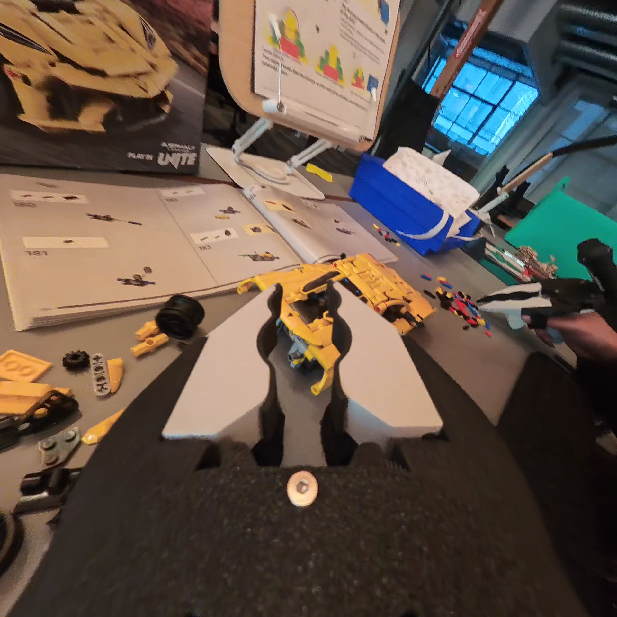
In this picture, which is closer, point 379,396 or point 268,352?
point 379,396

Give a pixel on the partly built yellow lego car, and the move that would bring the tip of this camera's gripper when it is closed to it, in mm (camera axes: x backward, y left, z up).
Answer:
(364,287), offset (-101, -55, 6)

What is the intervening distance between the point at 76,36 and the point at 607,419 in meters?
0.79

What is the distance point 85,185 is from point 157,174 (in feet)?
0.34

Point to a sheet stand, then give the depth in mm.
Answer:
(310, 66), 388 mm

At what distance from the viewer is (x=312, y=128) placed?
42.0cm

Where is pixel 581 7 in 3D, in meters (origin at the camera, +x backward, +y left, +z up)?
(-3.555, -3.754, 4.133)

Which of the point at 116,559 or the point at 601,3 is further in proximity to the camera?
the point at 601,3

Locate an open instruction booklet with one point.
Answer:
(133, 240)

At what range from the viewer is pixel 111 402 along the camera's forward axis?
0.16m

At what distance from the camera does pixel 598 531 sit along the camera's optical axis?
221 millimetres

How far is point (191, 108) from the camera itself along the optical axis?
1.135 feet

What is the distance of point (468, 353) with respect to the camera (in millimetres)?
382

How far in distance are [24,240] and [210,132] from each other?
273.9 centimetres

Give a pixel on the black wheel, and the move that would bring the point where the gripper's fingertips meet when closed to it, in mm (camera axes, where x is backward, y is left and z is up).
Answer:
(180, 316), offset (-39, 95, -20)

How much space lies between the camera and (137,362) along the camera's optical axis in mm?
185

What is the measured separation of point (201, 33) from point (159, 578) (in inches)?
18.25

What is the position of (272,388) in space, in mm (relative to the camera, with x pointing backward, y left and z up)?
(-75, 10, -23)

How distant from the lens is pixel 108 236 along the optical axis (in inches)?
9.73

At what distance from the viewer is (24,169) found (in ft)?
0.88

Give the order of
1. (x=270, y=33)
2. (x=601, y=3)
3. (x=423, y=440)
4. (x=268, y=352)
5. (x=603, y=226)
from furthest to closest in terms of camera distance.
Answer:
1. (x=601, y=3)
2. (x=603, y=226)
3. (x=270, y=33)
4. (x=268, y=352)
5. (x=423, y=440)
